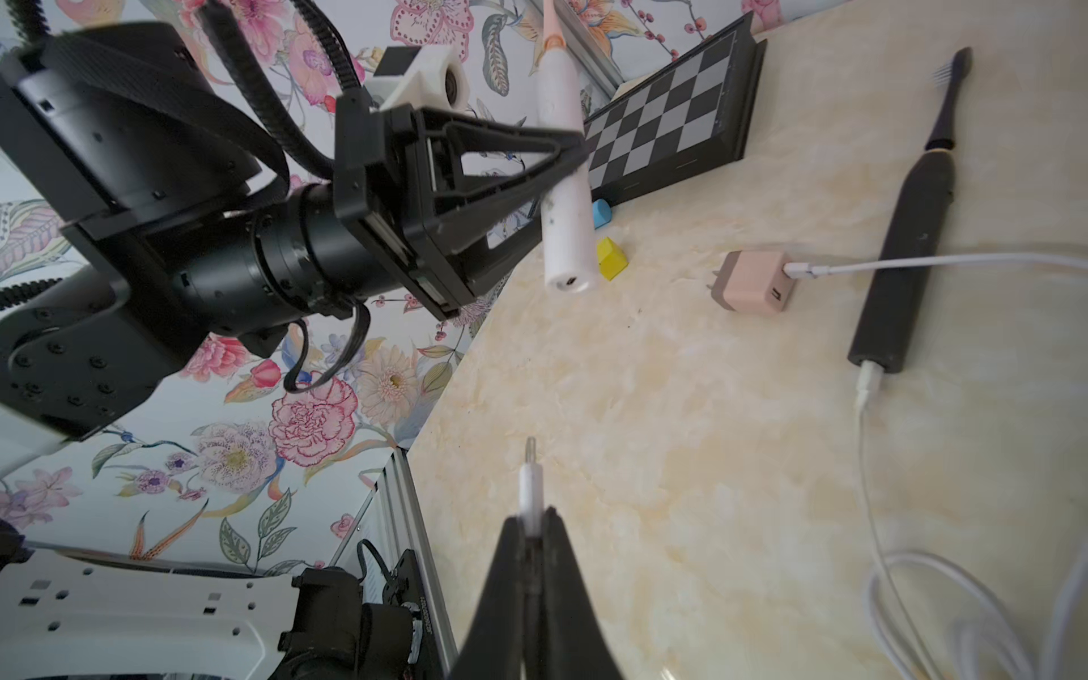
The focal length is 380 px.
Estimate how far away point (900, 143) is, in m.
0.271
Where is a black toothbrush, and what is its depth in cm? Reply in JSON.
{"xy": [897, 289], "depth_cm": 21.9}
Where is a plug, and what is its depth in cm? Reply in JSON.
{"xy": [753, 287], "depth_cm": 27.9}
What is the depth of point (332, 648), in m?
0.342
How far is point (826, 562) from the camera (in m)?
0.209
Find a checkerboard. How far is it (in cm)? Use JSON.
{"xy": [655, 128], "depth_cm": 44.4}
